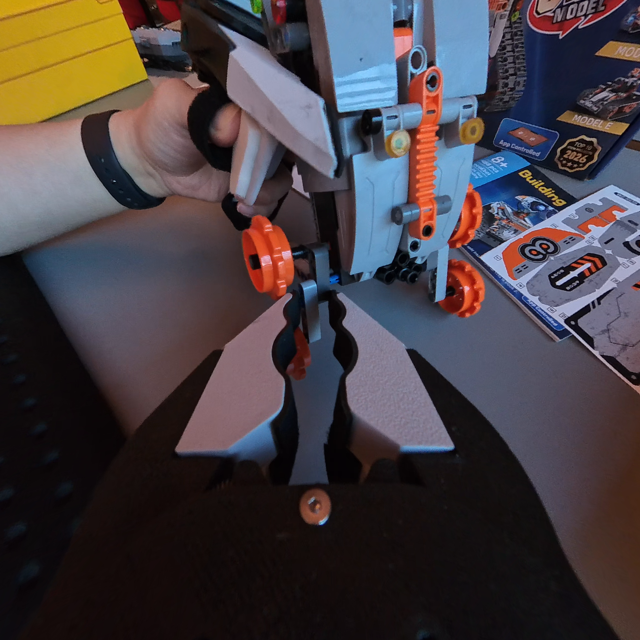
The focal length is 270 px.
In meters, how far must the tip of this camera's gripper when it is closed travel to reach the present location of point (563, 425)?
0.160

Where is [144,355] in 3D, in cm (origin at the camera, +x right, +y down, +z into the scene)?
(-12.9, 2.6, 19.7)

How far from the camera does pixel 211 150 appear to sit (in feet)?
0.451

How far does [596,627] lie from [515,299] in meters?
0.195

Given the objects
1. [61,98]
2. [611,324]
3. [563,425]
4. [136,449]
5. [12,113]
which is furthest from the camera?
[61,98]

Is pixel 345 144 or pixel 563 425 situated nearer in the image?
pixel 345 144

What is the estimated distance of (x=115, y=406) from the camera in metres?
0.180

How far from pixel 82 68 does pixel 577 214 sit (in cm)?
66.5

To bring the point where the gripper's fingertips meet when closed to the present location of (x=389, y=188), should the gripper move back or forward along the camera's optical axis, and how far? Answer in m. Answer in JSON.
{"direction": "back", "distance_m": 0.046}

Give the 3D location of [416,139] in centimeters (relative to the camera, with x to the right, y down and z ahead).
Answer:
(3.6, -6.7, 9.9)

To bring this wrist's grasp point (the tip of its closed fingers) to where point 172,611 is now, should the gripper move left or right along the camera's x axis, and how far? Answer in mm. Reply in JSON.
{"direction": "left", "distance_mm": 20}

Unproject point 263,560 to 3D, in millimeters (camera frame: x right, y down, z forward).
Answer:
(-9, 39, 44)

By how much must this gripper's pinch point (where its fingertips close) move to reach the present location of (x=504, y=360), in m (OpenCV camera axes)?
(0.122, 0.040, 0.022)

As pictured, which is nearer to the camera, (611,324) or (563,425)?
(563,425)

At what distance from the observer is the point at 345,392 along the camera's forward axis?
7.9cm

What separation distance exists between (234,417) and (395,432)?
42mm

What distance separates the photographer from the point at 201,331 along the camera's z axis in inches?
8.02

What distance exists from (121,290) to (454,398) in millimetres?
263

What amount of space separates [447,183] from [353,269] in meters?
0.054

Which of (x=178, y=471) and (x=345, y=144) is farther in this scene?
(x=345, y=144)

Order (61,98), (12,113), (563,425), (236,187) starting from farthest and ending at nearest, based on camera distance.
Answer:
1. (61,98)
2. (12,113)
3. (563,425)
4. (236,187)

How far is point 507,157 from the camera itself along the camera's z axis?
0.270 metres

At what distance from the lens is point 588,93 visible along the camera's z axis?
0.706ft

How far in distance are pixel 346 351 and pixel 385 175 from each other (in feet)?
0.229

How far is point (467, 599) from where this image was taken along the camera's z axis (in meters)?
0.040

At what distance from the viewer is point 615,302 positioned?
0.188 metres

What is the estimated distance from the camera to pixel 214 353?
94 mm
